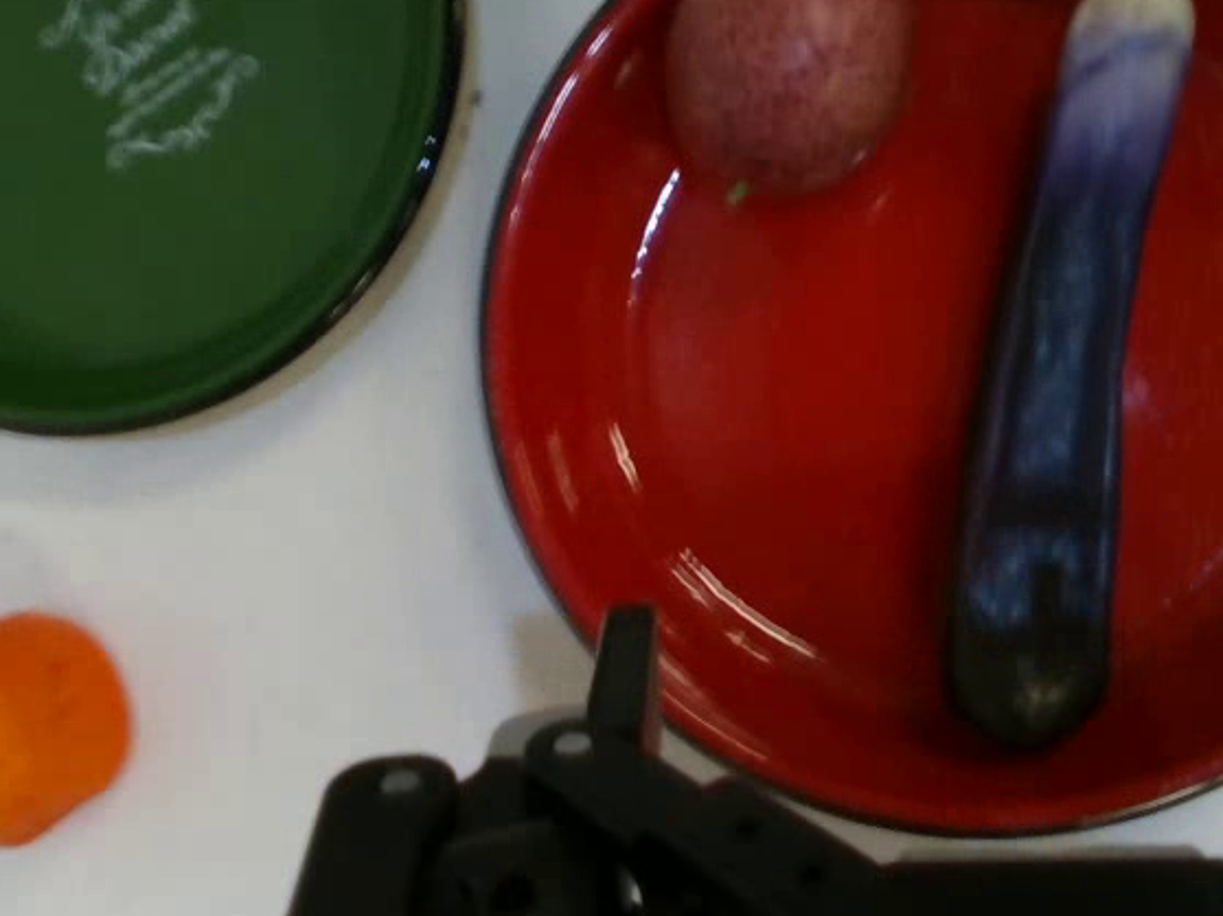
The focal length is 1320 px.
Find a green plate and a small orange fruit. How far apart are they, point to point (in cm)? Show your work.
Green plate: at (200, 209), depth ≈ 39.1 cm
Small orange fruit: at (55, 722), depth ≈ 36.3 cm
Gap in the image plane ≈ 14.6 cm
Depth gap = 39.1 − 36.3 = 2.8 cm
Total distance = √(gap in the image plane² + depth gap²) = √(14.6² + 2.8²) = 14.9 cm
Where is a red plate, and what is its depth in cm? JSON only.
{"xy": [551, 430], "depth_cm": 35.1}
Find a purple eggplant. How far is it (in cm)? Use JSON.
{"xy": [1075, 384], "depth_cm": 32.2}
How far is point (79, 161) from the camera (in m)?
0.399
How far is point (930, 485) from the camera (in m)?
0.355
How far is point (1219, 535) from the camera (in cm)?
34.2
